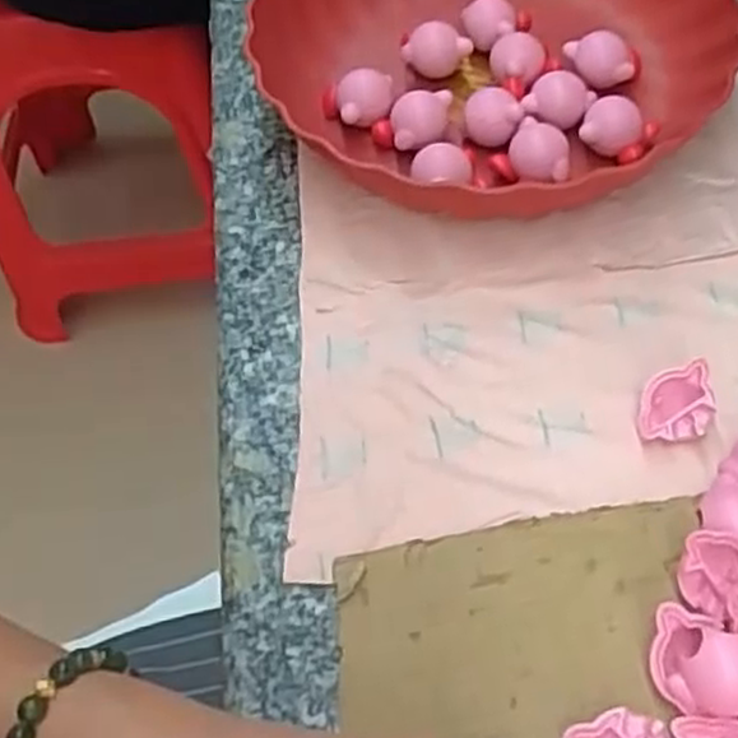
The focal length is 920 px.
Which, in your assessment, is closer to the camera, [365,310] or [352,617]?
[352,617]

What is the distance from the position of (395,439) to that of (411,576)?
58mm

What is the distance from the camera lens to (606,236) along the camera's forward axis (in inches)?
16.81

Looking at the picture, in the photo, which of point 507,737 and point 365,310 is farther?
point 365,310

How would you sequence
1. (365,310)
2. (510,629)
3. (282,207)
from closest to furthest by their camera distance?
(510,629)
(365,310)
(282,207)

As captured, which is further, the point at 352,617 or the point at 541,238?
the point at 541,238

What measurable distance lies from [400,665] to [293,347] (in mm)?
145

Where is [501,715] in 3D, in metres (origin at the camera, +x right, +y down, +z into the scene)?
(0.045, 0.115, 0.317)

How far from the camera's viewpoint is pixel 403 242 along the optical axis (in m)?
0.436

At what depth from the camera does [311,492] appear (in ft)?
1.215

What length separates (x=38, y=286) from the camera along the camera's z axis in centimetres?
135.9

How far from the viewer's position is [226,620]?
0.349m

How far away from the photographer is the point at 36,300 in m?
1.376

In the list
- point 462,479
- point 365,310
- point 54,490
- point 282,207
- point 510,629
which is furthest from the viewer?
point 54,490

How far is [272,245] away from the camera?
44.6 cm

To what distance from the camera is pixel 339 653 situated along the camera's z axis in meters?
0.337

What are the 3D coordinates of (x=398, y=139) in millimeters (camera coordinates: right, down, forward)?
(15, -114, 452)

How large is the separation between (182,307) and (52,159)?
45.0cm

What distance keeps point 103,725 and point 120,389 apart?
120.0cm

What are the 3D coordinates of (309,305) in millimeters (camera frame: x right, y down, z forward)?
(-26, -29, 420)

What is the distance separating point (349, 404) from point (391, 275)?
0.070 meters

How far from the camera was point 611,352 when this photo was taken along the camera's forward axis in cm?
39.4

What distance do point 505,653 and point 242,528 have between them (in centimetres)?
11.0
